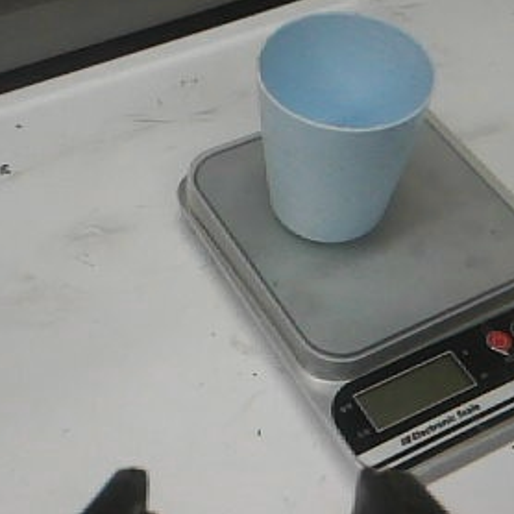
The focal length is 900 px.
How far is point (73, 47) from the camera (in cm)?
55.7
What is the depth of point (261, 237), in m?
0.43
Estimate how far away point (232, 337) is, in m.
0.45
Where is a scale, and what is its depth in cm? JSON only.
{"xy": [433, 335], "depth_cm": 42.0}
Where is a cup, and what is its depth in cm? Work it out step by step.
Pixel: (346, 82)
Opposite edges: (346, 13), (346, 241)
Size in pixels = 241 - 13 = 228 px
Real size ≈ 10.1 cm
Depth = focal length · real size / size in pixels = 900 · 10.1 / 228 = 39.9 cm
